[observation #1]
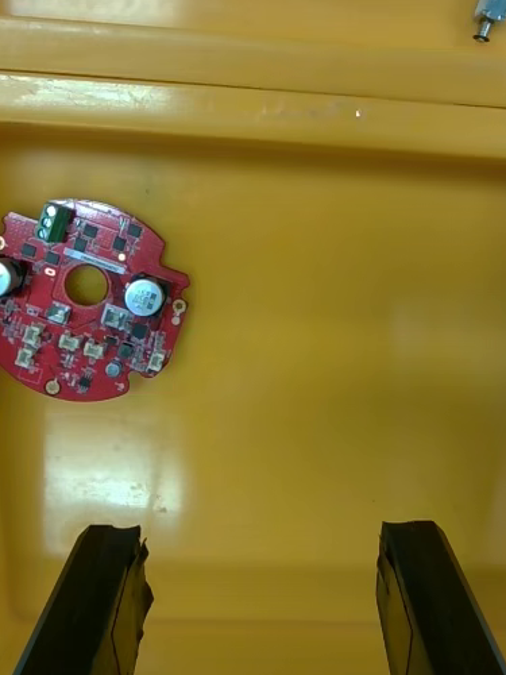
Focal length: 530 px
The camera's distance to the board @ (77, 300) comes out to 245 millimeters.
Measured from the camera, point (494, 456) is 283 millimeters away.
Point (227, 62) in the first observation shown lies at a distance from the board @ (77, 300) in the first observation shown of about 133 millimeters.
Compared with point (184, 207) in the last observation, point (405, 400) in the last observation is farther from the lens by 36 millimeters.
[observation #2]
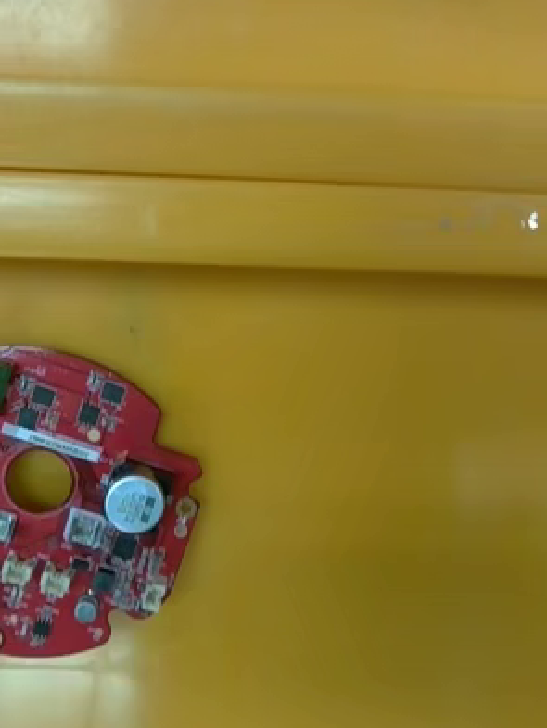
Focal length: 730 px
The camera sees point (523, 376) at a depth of 213 millimeters.
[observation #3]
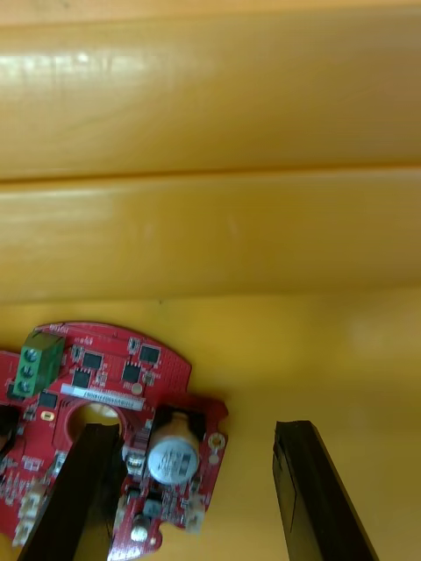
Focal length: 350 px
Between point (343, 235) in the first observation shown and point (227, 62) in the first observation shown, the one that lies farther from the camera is point (343, 235) in the first observation shown.
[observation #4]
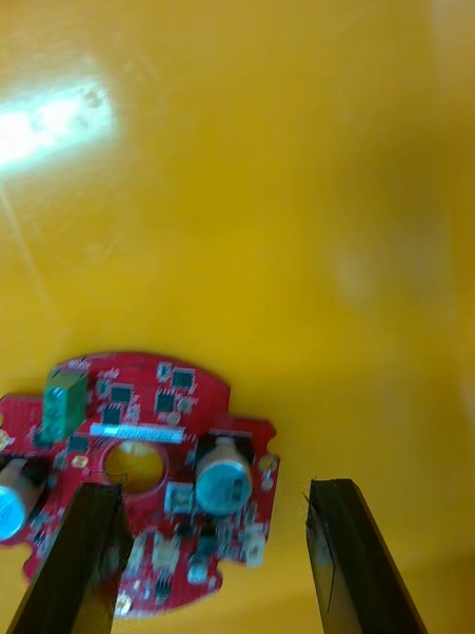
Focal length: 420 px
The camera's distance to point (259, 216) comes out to 113 millimeters.
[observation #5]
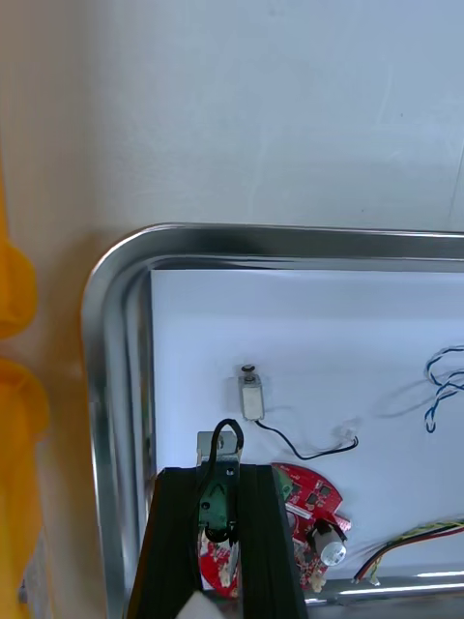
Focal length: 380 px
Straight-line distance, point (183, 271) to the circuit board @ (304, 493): 147 millimeters.
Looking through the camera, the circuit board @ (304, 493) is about 218 millimeters away.
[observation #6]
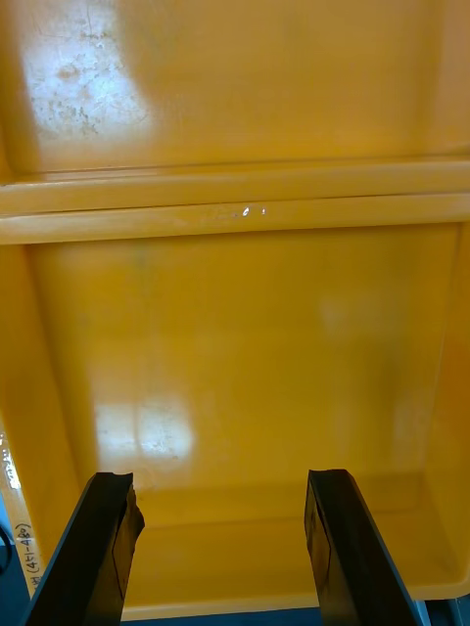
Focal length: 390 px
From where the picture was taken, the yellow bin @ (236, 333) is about 286 millimeters away.
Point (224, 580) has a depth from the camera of 305 millimeters.
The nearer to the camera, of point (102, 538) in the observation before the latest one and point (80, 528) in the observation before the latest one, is point (102, 538) in the observation before the latest one.
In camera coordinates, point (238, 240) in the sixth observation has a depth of 264 millimeters.
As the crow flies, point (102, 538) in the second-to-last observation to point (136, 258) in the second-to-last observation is 140 millimeters.
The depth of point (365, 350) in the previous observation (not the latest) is 197 millimeters.
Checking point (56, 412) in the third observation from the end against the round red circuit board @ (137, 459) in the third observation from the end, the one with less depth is point (56, 412) in the third observation from the end.
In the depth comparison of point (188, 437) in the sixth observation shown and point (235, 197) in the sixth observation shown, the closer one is point (235, 197) in the sixth observation shown.
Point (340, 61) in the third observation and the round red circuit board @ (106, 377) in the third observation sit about 118 millimeters from each other.
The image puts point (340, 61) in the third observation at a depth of 92 millimeters.
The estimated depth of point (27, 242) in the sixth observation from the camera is 199 millimeters.
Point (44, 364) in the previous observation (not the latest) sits 186 millimeters from the camera.
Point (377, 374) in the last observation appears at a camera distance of 301 millimeters.
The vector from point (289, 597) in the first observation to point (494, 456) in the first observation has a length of 141 millimeters.
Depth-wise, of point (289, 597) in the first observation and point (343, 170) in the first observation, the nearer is point (343, 170) in the first observation.
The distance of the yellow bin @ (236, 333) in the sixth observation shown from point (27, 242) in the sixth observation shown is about 151 millimeters.
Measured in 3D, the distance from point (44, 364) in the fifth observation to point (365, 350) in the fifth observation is 162 millimeters.
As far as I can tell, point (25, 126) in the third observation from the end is 101 millimeters from the camera.
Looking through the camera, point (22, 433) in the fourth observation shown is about 125 millimeters away.
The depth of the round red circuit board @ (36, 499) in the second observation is 206 millimeters.
